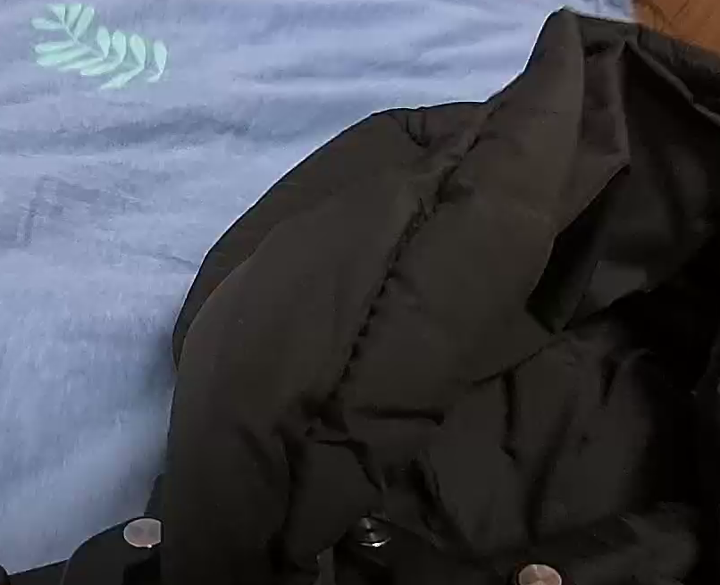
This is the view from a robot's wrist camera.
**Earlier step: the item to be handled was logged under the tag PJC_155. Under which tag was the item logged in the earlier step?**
PJC_155

**Figure out whether pixel (x=642, y=481) or pixel (x=319, y=378) is nearer the camera.**
pixel (x=319, y=378)

**In the actual world, the hood at (x=495, y=283) is how far from pixel (x=152, y=12), in meters?**
0.252

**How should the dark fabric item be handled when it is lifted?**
Grasp a fabric fold and lift gently.

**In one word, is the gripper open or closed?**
Open

**Estimate depth: pixel (x=380, y=104). [meters]**
0.299

**What distance separates the hood at (x=495, y=283) from the camera, in meters?**
0.110

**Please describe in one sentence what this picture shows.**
A dark, padded garment that appears to have a hood lies on a light blue fabric surface with a pale green leaf design, with dark parts bearing round metallic pieces along the bottom edge.

